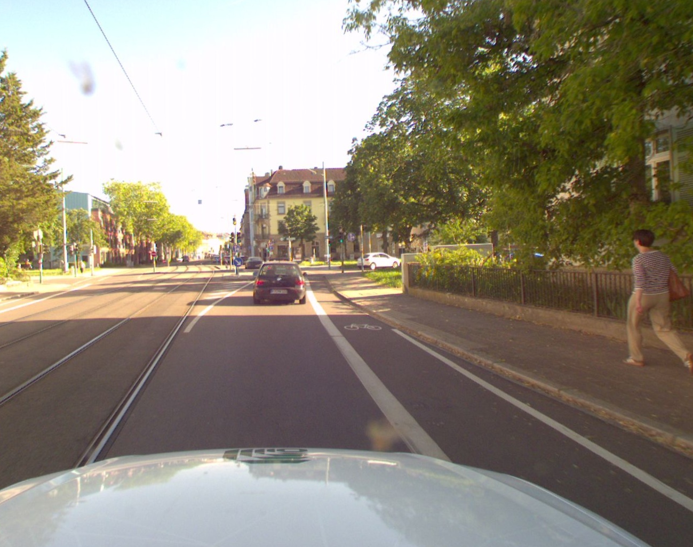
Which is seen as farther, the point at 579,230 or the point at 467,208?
the point at 467,208

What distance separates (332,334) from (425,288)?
725cm

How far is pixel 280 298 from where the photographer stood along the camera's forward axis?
15708 millimetres

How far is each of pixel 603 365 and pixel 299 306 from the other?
32.0 ft

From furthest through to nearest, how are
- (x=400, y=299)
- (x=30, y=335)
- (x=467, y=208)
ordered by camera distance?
(x=467, y=208)
(x=400, y=299)
(x=30, y=335)

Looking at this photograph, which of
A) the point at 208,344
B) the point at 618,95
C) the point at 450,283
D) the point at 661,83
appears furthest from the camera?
the point at 450,283

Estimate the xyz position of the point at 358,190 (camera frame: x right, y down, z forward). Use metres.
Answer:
(0.52, -5.19, 32.98)

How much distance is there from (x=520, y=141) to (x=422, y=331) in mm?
3869

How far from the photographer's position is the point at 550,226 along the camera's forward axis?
34.3ft

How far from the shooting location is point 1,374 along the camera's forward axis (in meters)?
6.36

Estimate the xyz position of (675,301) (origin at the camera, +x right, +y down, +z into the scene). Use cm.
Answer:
(384, 31, 702)

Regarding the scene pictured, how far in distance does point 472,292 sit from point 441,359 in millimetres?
6309

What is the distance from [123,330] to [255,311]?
175 inches

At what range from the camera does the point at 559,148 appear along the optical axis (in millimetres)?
7552

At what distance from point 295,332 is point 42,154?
30.8m

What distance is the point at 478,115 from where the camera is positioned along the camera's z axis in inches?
303

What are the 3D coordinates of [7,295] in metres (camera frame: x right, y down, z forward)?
(-16.72, 1.08, 23.09)

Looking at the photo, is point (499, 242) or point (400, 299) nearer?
point (499, 242)

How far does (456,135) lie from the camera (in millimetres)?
10051

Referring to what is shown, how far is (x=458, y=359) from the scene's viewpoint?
796 cm

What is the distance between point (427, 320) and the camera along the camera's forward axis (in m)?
11.7

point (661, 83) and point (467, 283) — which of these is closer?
point (661, 83)

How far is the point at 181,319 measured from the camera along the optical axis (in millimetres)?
12368
